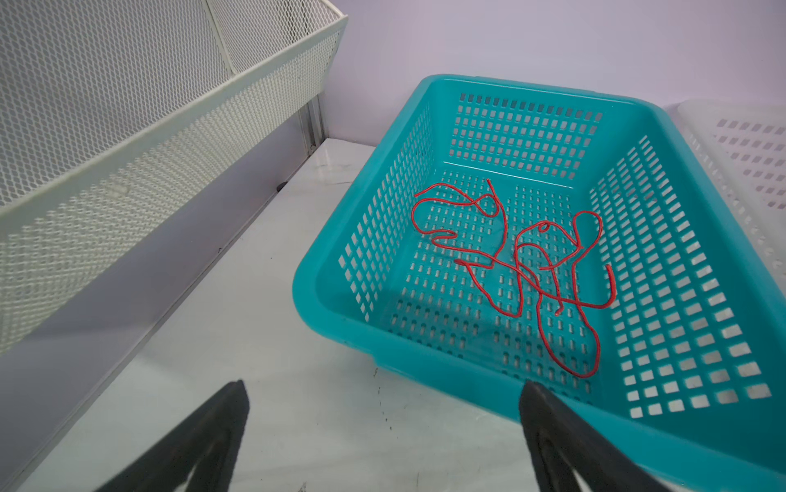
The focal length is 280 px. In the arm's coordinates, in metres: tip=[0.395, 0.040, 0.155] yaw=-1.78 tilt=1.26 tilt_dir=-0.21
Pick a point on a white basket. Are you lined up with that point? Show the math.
White basket: pixel (143, 91)
Spot straight below the gripper: (384, 473)
Gap right in the picture: about -0.182 m
Gap up in the picture: about 0.199 m
Picture right, in the arm's axes = (cos(yaw), sin(yaw)) = (cos(-1.78), sin(-1.78)) = (-0.208, -0.978)
Picture up, in the arm's axes = (-sin(yaw), cos(yaw)) = (0.978, -0.208)
Move = gap right * picture right + gap up * picture up = -0.182 * (-0.208, -0.978) + 0.199 * (0.978, -0.208) = (0.232, 0.137) m
Goal = tip + move = (0.395, 0.040) + (0.232, 0.137) = (0.627, 0.177) m
Length of the move = sqrt(0.232^2 + 0.137^2) = 0.269 m
Lined up (within 0.02 m)? 0.269 >= 0.02, so no
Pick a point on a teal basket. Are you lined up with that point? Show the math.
Teal basket: pixel (683, 397)
Spot straight below the gripper: (384, 473)
Gap right in the picture: about 0.182 m
Gap up in the picture: about 0.024 m
Picture right, in the arm's axes = (cos(yaw), sin(yaw)) = (cos(-1.78), sin(-1.78)) = (-0.208, -0.978)
Picture up, in the arm's axes = (-sin(yaw), cos(yaw)) = (0.978, -0.208)
Move = gap right * picture right + gap up * picture up = 0.182 * (-0.208, -0.978) + 0.024 * (0.978, -0.208) = (-0.014, -0.183) m
Goal = tip + move = (0.395, 0.040) + (-0.014, -0.183) = (0.381, -0.143) m
Length of the move = sqrt((-0.014)^2 + (-0.183)^2) = 0.184 m
Lined up (within 0.02 m)? 0.184 >= 0.02, so no
